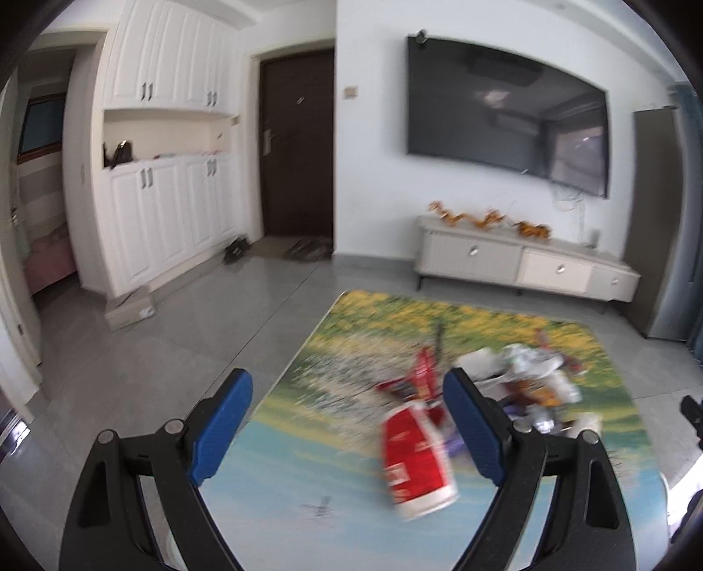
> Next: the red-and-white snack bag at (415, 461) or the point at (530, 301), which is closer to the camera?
red-and-white snack bag at (415, 461)
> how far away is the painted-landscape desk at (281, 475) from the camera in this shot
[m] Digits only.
0.22
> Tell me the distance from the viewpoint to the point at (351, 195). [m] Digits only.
1.76
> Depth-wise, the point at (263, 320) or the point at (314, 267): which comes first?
point at (263, 320)
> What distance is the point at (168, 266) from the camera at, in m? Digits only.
1.69
